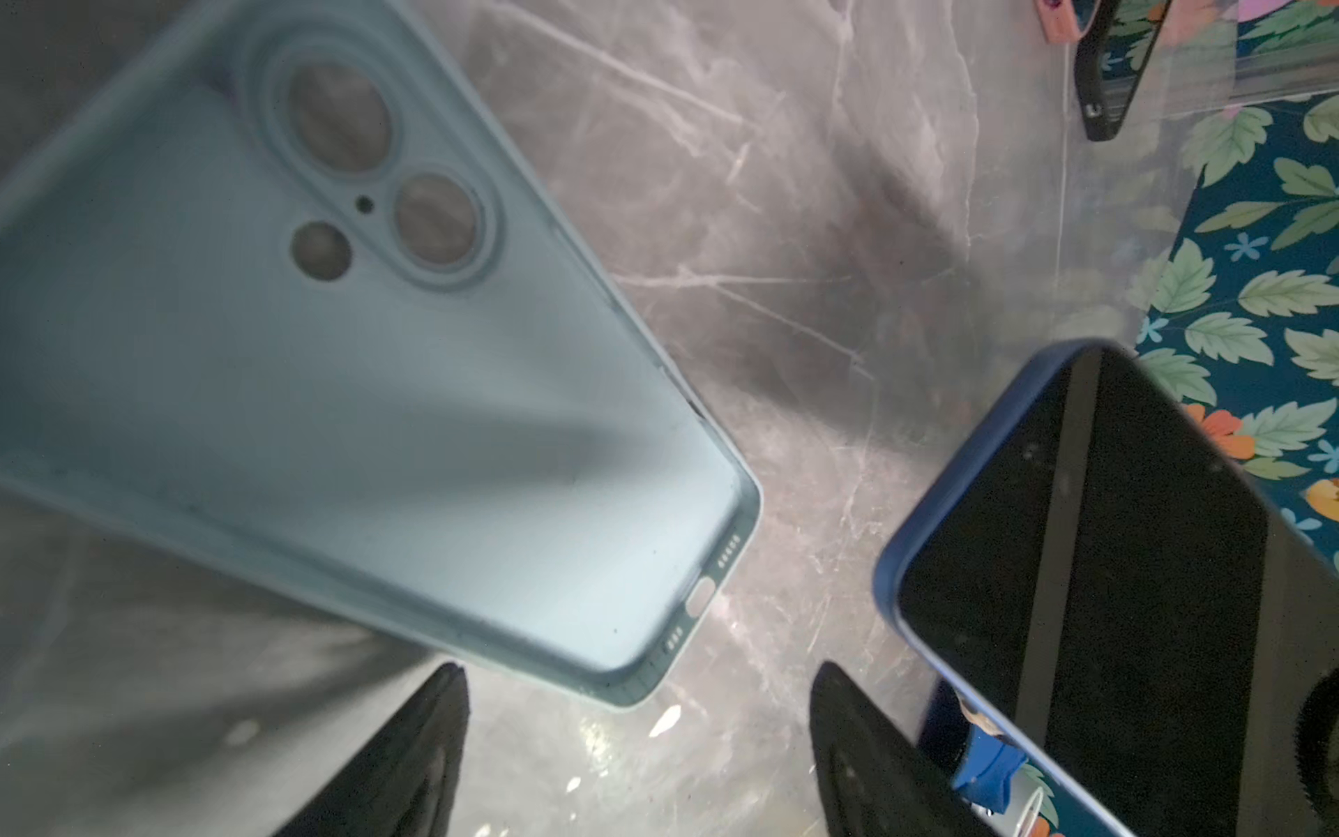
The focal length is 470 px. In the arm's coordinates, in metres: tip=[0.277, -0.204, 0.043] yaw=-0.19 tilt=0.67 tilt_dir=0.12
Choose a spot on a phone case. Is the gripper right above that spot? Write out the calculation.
Phone case: at (429, 443)
Going straight down, the gripper lands at: (558, 604)
Error right in the picture ≈ -0.026 m
Error up in the picture ≈ 0.047 m
Picture right, in the arm's axes = (cos(yaw), sin(yaw)) = (cos(-0.19), sin(-0.19)) = (0.982, -0.189)
Picture up, in the arm's axes = (-sin(yaw), cos(yaw)) = (0.189, 0.982)
Move = error right · picture right + error up · picture up = -0.026 · (0.982, -0.189) + 0.047 · (0.189, 0.982) = (-0.017, 0.051) m
Goal = tip + move = (0.277, -0.204) + (-0.017, 0.051) = (0.260, -0.153) m
Length of the move = √((-0.017)² + 0.051²) = 0.054 m
Lined up (within 0.02 m)? 0.054 ≥ 0.02, so no
